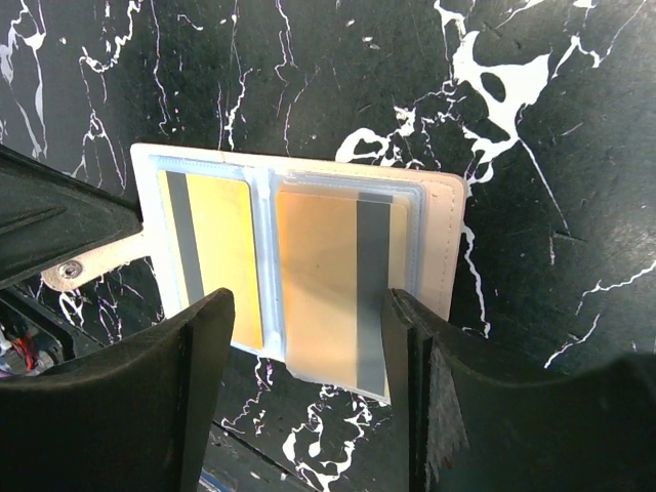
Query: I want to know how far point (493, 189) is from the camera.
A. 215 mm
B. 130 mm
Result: B
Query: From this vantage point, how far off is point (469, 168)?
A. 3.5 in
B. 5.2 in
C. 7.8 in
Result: B
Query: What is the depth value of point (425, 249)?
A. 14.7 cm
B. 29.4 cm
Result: A
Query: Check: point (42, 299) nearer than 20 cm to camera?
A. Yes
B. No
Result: B
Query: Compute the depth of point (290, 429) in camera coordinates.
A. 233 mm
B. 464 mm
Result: A
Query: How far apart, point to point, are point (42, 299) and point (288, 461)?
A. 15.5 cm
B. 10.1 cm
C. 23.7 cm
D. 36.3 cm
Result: C
